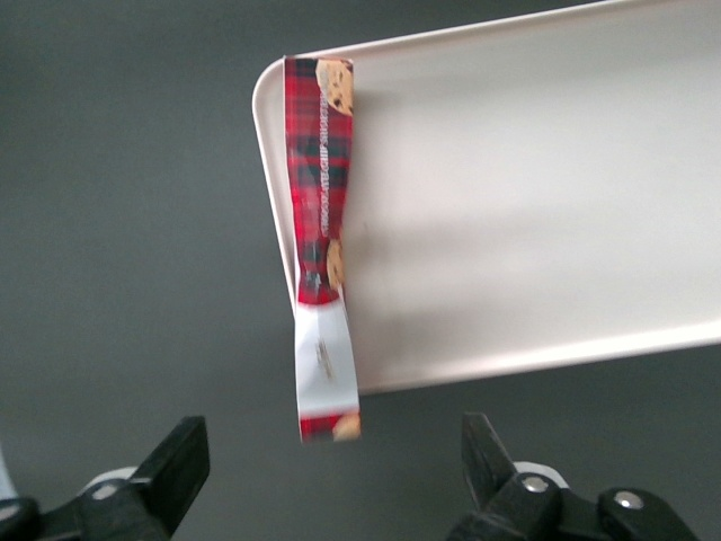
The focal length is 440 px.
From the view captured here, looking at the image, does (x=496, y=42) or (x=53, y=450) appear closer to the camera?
(x=496, y=42)

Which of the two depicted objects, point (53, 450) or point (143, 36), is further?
point (53, 450)

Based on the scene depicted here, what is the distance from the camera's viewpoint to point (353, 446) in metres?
0.393

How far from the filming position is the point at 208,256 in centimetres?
35.5

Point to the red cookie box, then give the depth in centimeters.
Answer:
[320,231], 29.9 centimeters

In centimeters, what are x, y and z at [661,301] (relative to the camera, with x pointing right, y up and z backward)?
(24.3, -2.0, -35.4)

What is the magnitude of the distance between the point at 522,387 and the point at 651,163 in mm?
204

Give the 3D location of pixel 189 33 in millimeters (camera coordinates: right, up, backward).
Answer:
(-130, 181, -324)

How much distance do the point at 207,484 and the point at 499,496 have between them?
14.64 inches

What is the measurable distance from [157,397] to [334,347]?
0.609ft

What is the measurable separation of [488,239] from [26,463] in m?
0.455

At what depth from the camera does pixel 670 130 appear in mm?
326

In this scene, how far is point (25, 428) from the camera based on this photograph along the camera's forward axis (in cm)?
39.0

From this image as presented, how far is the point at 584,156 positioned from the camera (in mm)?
332

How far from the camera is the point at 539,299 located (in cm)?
35.7

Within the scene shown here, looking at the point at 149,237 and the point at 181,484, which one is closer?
the point at 181,484

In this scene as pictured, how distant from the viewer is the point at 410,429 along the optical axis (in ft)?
1.270

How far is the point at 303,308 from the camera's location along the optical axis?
30.4 centimetres
